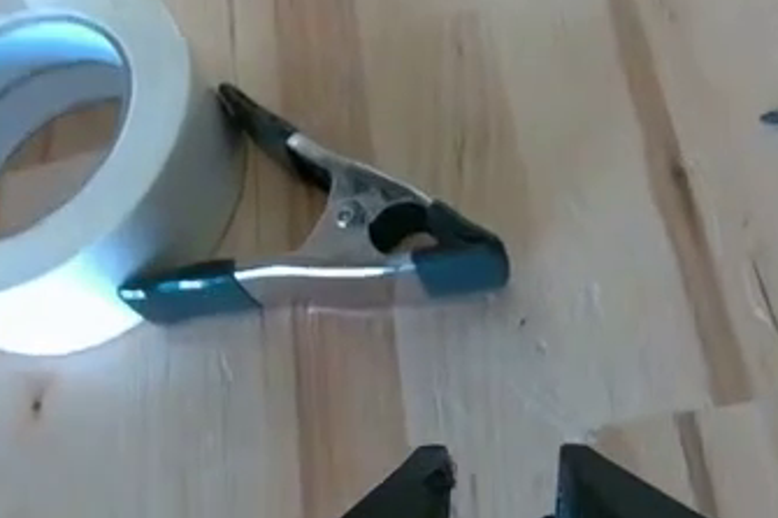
Suppose the image is mirrored top-to-bottom; is the spring clamp at [326, 254] then positioned lower in it than the white tape roll at [10, 159]?

No.

From the camera's perspective, is 'to the left of the spring clamp at [326, 254]' a wrong description of where the white tape roll at [10, 159] is?

No.

If the gripper was sweeping leftward in the camera view to line up with the white tape roll at [10, 159] and stopped now, which describes its error, stopped short or overshot?

Stopped short.

Picture a shutter sliding down over the image from the top. Which gets covered first: the spring clamp at [326, 254] or the white tape roll at [10, 159]?

The white tape roll.

